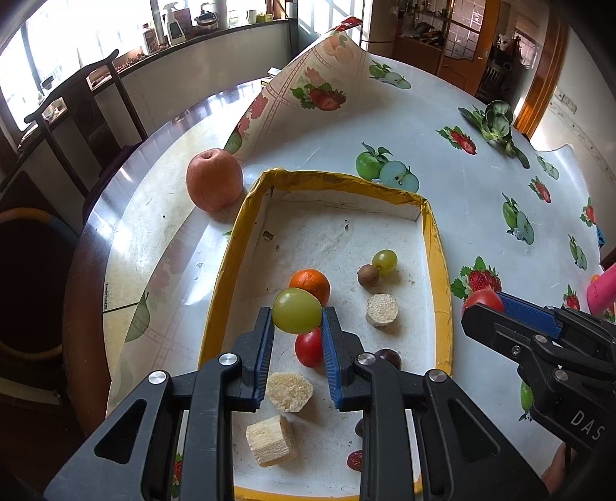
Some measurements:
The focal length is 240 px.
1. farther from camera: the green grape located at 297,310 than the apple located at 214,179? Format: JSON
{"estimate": false}
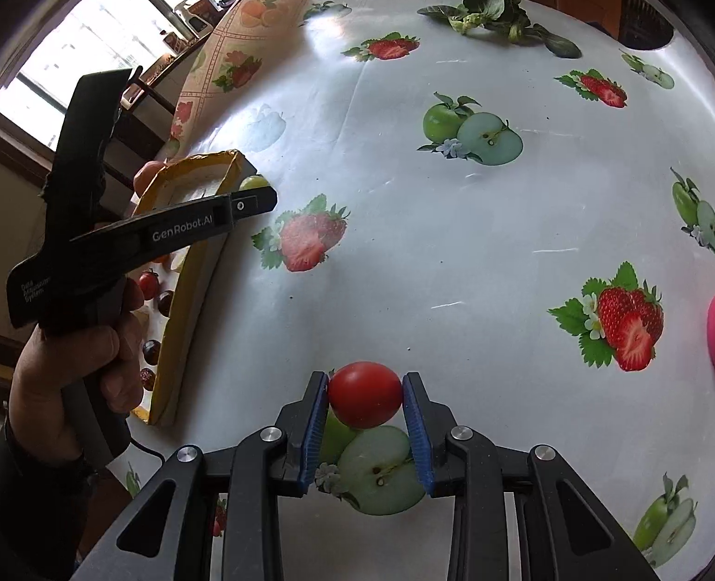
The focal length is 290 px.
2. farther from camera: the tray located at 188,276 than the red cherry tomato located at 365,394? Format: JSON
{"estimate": true}
